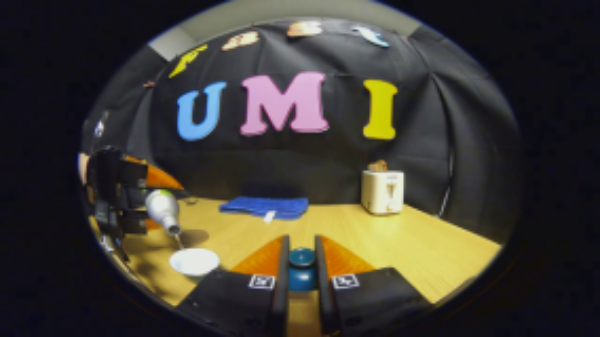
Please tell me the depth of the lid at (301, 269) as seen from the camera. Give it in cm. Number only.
9.1
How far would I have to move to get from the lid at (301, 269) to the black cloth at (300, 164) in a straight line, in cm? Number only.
56.9
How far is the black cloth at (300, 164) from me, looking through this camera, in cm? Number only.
64.7
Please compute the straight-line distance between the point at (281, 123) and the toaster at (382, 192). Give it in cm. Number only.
50.0
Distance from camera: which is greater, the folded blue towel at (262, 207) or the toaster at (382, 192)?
folded blue towel
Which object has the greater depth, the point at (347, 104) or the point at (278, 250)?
point at (347, 104)
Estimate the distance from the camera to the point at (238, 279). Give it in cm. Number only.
5.8
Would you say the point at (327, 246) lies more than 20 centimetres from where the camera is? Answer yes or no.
no
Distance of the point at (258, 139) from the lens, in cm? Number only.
62.9
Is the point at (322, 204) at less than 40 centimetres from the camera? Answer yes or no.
no
